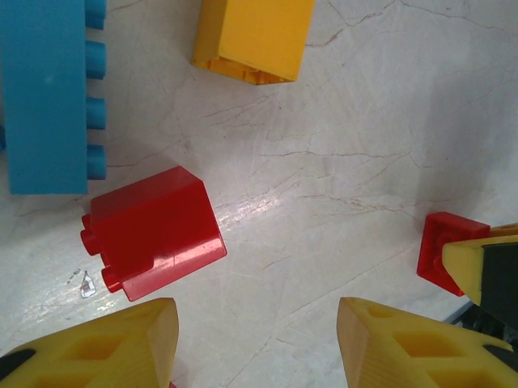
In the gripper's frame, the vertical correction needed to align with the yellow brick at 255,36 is 7.4 cm up.
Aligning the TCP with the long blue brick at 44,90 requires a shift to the left.
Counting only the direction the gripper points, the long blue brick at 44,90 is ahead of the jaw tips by 2.0 cm.
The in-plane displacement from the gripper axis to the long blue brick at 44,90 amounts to 5.7 cm to the left and 6.1 cm up.
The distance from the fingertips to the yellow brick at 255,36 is 8.9 cm.
